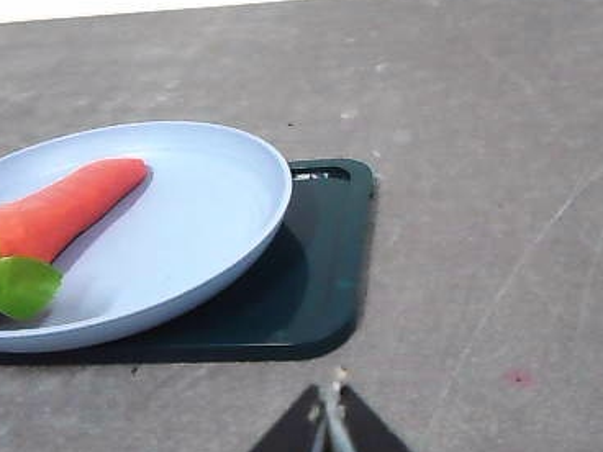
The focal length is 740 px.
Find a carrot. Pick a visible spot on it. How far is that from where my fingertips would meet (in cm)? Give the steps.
Where the fingertips would meet: pixel (333, 438), depth ~ 12.3 cm
Carrot: pixel (31, 226), depth ~ 34.5 cm
Forward = object depth - fingertip depth = 34.5 - 12.3 = 22.2 cm
Right of the fingertips ~ -13.9 cm
Down from the fingertips ~ -4.6 cm
Distance = sqrt(forward**2 + right**2 + down**2) = sqrt(22.2**2 + (-13.9)**2 + (-4.6)**2) = 26.6 cm
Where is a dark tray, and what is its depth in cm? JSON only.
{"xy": [290, 308], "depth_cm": 33.1}
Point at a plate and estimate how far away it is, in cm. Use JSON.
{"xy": [177, 239], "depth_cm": 37.8}
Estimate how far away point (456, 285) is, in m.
0.34
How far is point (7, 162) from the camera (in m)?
0.43
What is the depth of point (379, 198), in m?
0.41
